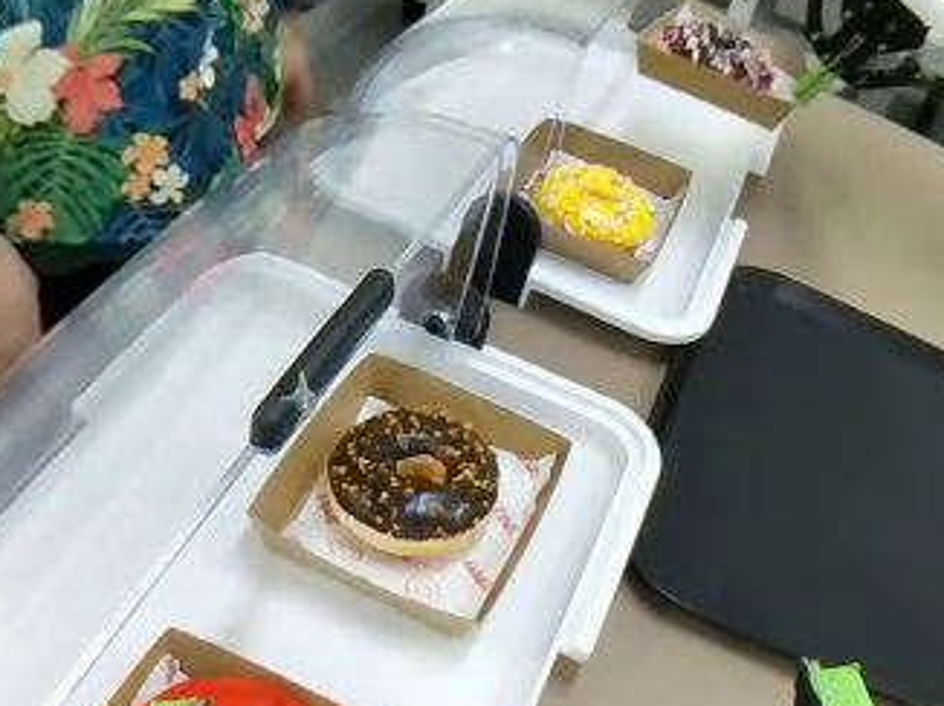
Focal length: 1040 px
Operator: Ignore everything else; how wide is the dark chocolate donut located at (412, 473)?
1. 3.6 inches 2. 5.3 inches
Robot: 1.
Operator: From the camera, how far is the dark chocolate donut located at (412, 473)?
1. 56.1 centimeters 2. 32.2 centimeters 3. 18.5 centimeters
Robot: 1.
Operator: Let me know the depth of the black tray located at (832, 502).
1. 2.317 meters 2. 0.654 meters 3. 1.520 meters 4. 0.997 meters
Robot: 2.
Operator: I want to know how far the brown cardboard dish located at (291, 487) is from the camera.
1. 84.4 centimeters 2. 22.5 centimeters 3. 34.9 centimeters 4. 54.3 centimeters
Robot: 4.
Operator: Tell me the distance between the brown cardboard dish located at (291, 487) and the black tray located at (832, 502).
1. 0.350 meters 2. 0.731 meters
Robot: 1.
